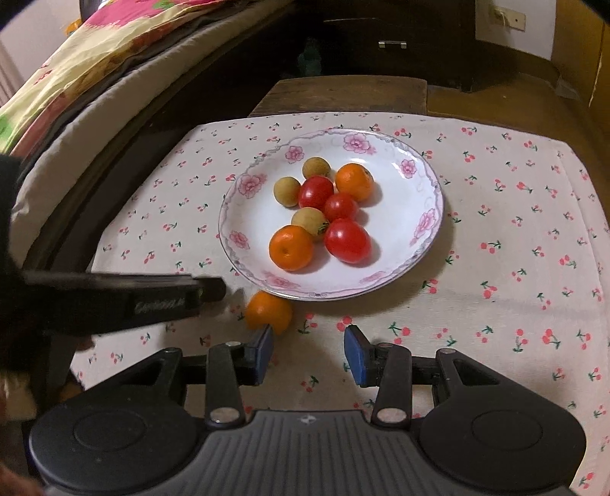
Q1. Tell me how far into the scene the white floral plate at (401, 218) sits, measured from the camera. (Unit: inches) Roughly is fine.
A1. 9 inches.

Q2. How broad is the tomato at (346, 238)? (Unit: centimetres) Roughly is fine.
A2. roughly 4 centimetres

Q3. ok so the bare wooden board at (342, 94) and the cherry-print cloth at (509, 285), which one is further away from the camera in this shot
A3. The bare wooden board is deeper.

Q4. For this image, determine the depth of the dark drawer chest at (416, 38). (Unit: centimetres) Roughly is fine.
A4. Estimated at 66 centimetres.

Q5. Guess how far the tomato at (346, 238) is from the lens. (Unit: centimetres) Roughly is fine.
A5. Roughly 20 centimetres from the viewpoint.

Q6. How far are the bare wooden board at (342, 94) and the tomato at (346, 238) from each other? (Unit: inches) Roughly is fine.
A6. About 13 inches.

